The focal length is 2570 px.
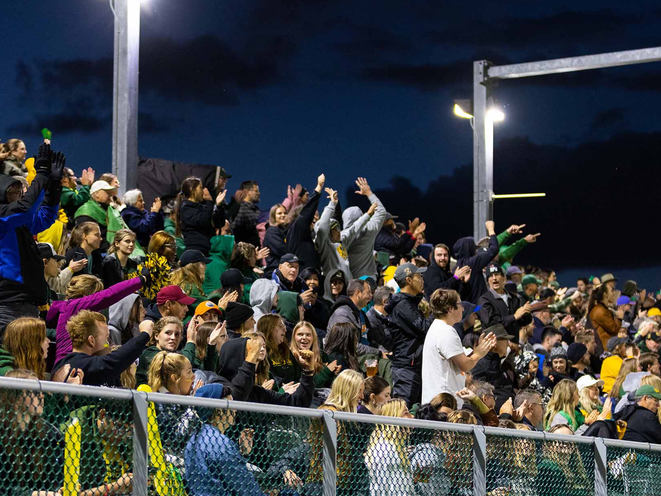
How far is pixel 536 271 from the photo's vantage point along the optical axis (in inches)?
2022

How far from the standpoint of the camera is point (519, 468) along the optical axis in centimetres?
1482

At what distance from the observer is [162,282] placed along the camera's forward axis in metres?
26.8

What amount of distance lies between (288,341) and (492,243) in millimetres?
11105

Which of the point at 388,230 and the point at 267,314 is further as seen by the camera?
the point at 388,230

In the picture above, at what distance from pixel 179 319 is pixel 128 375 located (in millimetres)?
4558

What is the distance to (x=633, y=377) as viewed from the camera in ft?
85.8

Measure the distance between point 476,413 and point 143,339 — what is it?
7649 mm

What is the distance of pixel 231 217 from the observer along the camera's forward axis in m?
34.6

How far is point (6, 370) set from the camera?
549 inches

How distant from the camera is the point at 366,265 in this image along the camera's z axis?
113 feet

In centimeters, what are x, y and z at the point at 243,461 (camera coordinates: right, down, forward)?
(-40, 97, 1164)

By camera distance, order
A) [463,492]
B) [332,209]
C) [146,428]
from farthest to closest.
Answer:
[332,209], [463,492], [146,428]

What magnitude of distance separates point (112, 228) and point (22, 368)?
16.2 m

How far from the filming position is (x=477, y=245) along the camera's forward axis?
113ft

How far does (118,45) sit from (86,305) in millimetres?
12980

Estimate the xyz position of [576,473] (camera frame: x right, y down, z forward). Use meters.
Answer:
(1.50, 1.38, 15.67)

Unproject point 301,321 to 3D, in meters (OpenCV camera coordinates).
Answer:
(-0.28, 0.69, 23.96)

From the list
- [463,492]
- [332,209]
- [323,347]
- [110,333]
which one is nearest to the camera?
[463,492]

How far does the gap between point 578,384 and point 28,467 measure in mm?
20386

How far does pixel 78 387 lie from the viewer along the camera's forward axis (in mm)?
10295

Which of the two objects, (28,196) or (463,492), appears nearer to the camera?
(463,492)

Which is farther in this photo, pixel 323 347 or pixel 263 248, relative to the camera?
pixel 263 248
